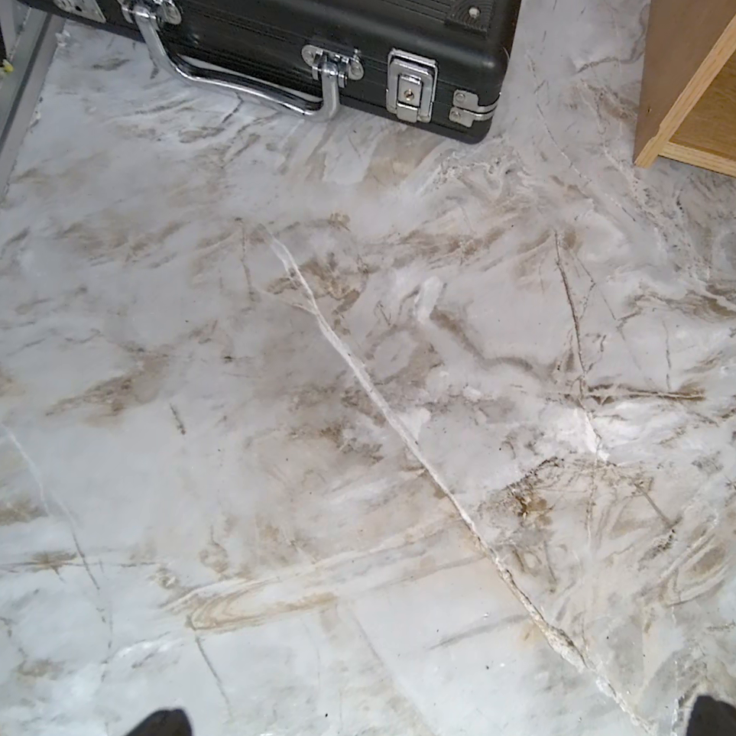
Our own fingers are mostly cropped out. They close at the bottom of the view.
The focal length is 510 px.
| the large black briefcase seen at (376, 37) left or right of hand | left |
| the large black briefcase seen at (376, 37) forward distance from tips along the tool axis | 10.7 inches |
